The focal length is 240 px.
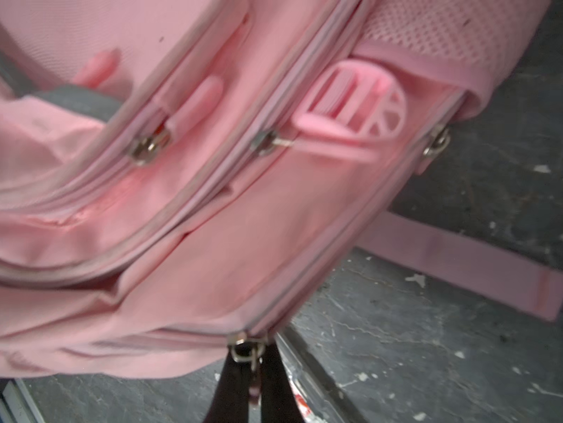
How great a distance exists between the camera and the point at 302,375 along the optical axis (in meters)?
0.179

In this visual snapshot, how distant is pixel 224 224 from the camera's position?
0.084 meters

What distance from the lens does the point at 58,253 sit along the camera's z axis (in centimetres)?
7.5

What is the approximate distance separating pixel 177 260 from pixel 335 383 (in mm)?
154

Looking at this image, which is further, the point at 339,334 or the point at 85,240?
the point at 339,334

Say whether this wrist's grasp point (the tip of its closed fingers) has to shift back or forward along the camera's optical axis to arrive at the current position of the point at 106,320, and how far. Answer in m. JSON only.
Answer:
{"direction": "back", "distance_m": 0.019}

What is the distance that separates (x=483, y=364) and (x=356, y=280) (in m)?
0.081

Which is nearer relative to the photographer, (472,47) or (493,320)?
(472,47)

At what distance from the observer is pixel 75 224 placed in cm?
7.8

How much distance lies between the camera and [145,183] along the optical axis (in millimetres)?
79

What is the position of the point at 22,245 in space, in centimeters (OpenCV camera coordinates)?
(-9.3, 1.2, 7.5)

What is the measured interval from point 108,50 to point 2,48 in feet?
0.188

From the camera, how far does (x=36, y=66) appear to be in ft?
0.290

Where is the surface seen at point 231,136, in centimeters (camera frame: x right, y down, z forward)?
(-1.8, -2.4, 7.9)

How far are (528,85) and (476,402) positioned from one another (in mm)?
179

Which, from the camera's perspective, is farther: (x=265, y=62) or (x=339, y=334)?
(x=339, y=334)

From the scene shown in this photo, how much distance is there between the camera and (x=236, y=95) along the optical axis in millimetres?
81

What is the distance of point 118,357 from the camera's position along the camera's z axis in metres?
0.088

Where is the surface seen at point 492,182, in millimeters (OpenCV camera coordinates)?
(127, -17, 161)

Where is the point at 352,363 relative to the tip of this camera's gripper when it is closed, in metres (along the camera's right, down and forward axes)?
(0.060, 0.049, 0.079)

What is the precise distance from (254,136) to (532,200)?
172 millimetres

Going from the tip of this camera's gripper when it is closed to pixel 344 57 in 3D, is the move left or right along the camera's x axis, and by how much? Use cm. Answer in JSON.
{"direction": "right", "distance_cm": 3.5}

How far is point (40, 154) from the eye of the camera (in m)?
0.074

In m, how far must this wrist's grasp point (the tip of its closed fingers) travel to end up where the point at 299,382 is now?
0.113

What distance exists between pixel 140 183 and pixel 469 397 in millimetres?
214
